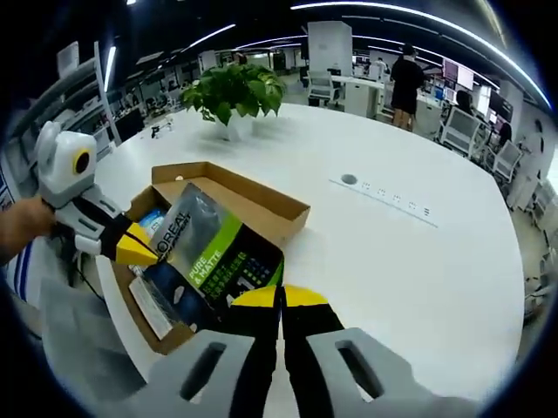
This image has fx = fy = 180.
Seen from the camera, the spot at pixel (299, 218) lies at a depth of 27.5 cm.
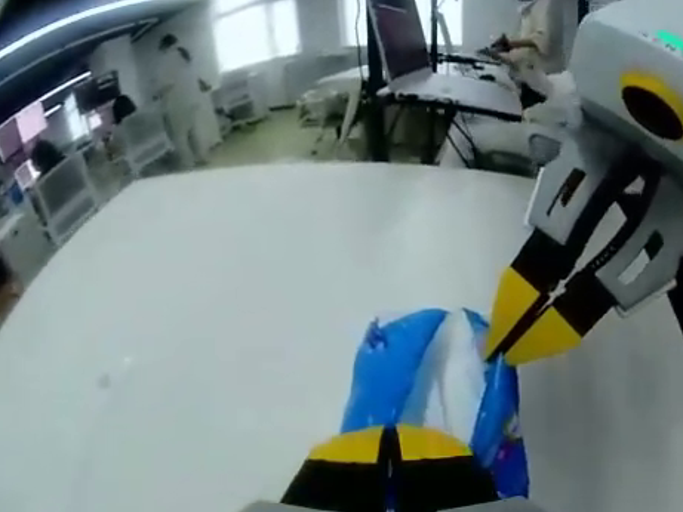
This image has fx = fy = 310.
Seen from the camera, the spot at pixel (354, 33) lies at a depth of 349.7 cm.
